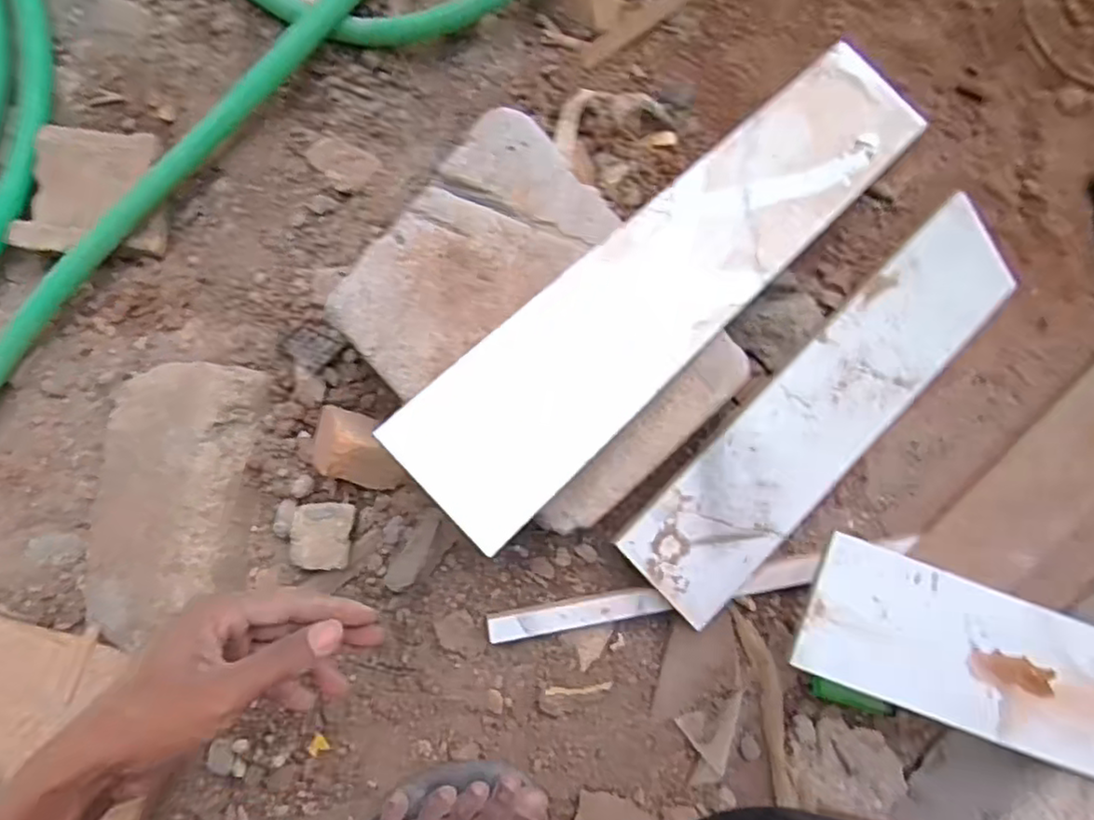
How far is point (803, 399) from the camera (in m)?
0.501
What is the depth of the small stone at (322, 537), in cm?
47.9
